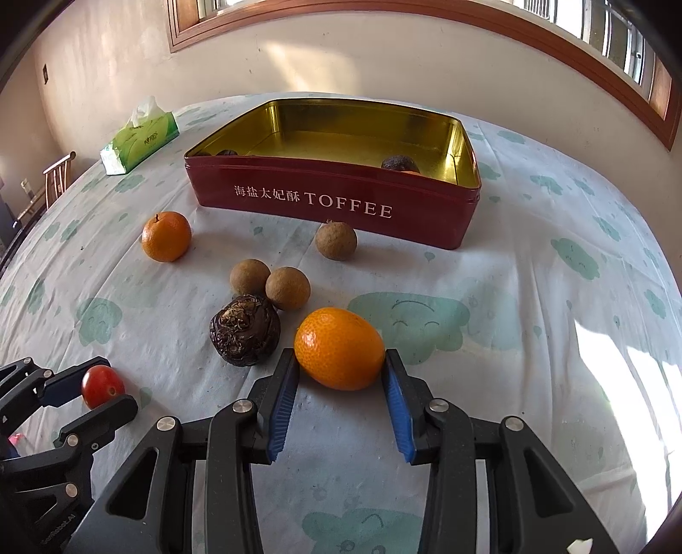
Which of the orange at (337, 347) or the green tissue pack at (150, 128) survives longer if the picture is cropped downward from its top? the orange
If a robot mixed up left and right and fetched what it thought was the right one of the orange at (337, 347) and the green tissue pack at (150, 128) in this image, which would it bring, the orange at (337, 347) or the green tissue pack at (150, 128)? the green tissue pack
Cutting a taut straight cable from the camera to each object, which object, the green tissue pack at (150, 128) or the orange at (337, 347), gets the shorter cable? the orange
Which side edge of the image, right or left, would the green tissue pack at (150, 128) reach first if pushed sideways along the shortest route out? left
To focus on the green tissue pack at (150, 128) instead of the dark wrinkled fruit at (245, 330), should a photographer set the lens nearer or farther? farther
